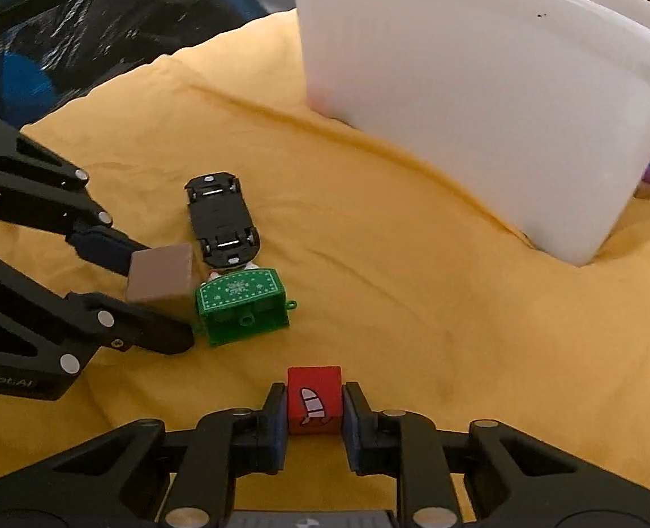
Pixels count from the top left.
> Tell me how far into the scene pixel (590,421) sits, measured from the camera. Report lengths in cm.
Roughly 14.5 cm from the viewpoint.
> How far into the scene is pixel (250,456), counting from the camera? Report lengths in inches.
Depth: 3.4 in.
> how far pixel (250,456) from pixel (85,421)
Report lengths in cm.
~10.4 cm
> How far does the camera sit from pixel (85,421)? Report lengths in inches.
Pixel (85,421) sits about 5.8 in away.
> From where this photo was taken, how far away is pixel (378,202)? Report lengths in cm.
The camera is 23.4 cm from pixel (378,202).
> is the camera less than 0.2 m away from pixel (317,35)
no
